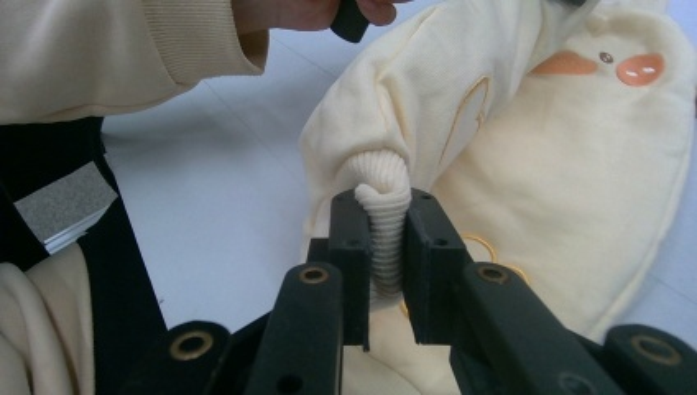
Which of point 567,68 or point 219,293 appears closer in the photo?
point 219,293

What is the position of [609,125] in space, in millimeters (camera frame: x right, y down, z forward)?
(164, -45, 223)

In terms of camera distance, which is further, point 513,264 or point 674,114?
point 674,114

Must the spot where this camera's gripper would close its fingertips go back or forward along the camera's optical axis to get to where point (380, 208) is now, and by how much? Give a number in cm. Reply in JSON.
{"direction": "back", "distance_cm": 1.8}

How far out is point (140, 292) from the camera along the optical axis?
0.28 meters

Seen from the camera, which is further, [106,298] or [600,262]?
[106,298]

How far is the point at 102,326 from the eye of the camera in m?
0.27

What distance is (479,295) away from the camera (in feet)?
0.21

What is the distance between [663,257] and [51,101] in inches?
14.14

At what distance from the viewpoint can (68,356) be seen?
0.26m

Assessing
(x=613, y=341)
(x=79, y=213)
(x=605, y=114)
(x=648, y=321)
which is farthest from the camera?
(x=79, y=213)

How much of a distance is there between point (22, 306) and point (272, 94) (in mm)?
257

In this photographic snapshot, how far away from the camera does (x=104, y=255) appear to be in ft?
1.05

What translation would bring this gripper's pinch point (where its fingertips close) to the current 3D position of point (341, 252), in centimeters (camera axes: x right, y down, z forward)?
(-1.0, 0.5, -3.5)

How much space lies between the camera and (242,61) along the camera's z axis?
22.4 centimetres

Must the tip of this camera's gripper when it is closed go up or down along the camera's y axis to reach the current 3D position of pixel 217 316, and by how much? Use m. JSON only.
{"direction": "down", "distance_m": 0.058}

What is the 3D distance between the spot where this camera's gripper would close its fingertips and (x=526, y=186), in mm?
127

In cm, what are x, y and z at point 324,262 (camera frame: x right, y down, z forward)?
(-0.5, 1.4, 7.5)

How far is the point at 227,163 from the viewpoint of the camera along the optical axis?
0.28 m

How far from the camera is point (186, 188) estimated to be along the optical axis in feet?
0.87

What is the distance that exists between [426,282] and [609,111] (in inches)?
8.99

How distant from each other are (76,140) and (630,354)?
1.43 m

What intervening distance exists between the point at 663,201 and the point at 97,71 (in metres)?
0.33

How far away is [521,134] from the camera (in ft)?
0.74

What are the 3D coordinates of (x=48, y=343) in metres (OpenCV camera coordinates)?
(-0.210, 0.103, 0.249)

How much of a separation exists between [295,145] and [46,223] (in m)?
1.38

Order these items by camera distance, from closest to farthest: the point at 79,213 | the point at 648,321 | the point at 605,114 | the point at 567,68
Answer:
the point at 648,321, the point at 605,114, the point at 567,68, the point at 79,213
